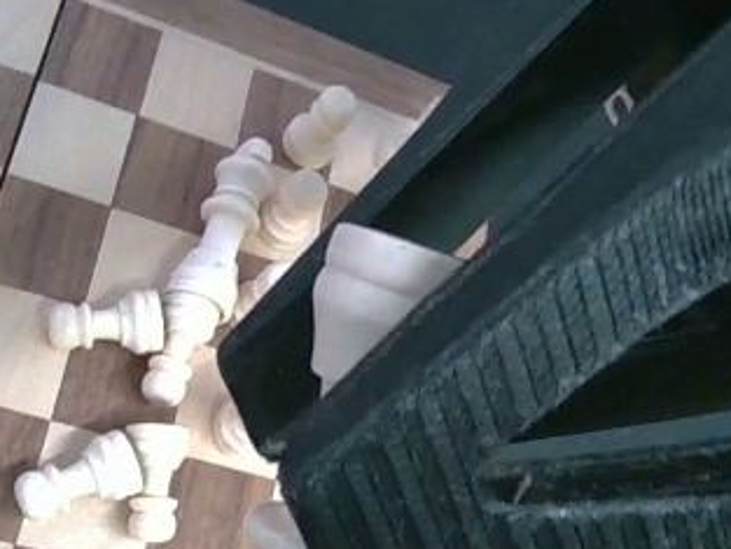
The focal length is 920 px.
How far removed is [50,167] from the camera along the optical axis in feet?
0.79

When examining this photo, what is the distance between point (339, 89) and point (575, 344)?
0.20 meters

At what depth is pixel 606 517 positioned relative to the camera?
7.5cm

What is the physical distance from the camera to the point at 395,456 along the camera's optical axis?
0.07 meters

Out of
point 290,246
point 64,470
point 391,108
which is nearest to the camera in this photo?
point 64,470

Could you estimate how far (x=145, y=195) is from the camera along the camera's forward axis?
24.9cm

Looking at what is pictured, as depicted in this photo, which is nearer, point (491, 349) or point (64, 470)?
point (491, 349)

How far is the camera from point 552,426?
10.8cm

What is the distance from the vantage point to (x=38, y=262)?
0.23 m

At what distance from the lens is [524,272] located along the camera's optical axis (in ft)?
0.23

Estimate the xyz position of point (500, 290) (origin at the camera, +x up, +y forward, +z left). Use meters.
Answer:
(-0.001, 0.070, -0.010)

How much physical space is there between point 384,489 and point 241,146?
20.9 centimetres

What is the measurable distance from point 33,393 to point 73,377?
0.01 metres

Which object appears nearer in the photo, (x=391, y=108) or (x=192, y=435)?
(x=192, y=435)

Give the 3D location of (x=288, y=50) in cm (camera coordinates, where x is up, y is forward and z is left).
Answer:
(7.0, 29.0, 2.5)

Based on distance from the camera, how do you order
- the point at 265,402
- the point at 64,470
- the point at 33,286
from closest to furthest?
the point at 265,402, the point at 64,470, the point at 33,286

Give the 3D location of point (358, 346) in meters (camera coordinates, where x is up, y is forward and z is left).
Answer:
(-0.007, 0.083, 0.001)

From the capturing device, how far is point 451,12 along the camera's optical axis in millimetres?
363

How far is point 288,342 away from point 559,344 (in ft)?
0.11

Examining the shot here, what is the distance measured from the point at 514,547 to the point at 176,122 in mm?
209

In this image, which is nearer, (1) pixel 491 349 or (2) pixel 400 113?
(1) pixel 491 349

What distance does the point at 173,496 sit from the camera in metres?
0.22
